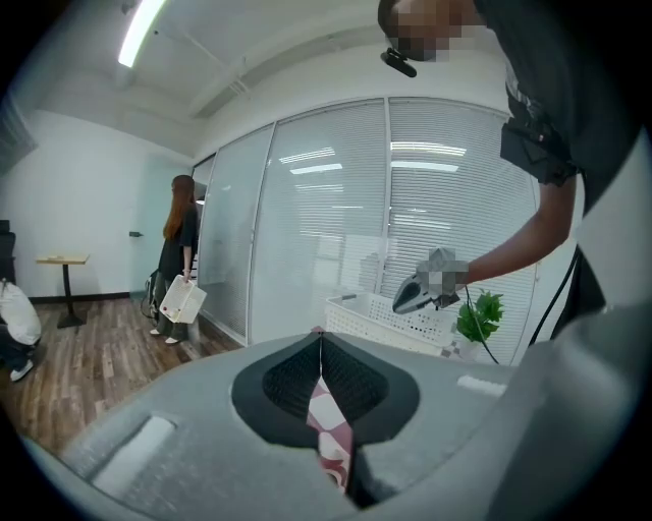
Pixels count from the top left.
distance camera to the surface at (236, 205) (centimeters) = 146.9
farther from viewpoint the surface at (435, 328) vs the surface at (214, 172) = surface at (214, 172)
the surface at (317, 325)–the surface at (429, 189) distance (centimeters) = 121.4
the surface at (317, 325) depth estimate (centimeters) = 110.3
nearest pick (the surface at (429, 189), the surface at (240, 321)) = surface at (429, 189)
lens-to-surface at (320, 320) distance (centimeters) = 109.6
